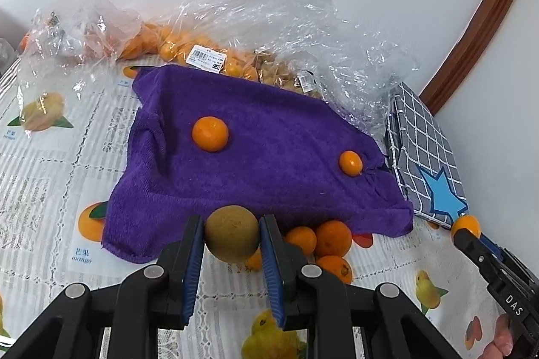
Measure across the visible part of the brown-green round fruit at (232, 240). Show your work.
Actual size ≈ 2.8 cm
Edges: (232, 205), (232, 264)
Size in the image = 264 − 205 = 59 px
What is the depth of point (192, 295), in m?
0.079
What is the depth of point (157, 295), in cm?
7.1
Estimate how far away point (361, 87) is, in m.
0.410
